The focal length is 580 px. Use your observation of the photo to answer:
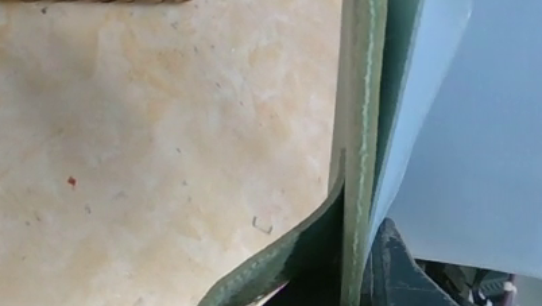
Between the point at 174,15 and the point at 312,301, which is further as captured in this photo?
the point at 174,15

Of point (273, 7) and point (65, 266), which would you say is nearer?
point (65, 266)

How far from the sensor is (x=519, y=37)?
132 mm

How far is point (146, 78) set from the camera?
319 mm

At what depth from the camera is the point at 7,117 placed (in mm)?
264

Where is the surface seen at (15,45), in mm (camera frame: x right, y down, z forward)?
(-110, -47, 276)

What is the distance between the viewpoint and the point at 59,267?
0.852 feet

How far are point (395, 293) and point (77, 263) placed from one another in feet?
0.673

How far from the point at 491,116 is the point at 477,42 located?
0.89 inches

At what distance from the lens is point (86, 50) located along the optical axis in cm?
29.9

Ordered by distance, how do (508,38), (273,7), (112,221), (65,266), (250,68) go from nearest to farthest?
(508,38) < (65,266) < (112,221) < (250,68) < (273,7)

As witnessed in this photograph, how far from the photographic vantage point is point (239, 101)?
362 millimetres

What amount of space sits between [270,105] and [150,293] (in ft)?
0.479

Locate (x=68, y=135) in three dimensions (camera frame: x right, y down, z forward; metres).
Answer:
(-0.090, -0.008, 0.280)

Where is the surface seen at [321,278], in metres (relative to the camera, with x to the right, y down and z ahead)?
(0.009, 0.021, 0.097)

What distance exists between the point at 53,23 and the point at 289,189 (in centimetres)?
16.0

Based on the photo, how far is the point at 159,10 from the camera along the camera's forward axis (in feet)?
1.112

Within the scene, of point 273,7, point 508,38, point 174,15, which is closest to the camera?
point 508,38

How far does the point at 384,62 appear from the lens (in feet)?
0.297

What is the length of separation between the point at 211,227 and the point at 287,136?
92 mm

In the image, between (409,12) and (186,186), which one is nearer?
(409,12)

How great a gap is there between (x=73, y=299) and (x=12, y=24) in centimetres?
12.4

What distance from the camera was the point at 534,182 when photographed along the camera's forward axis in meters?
0.157
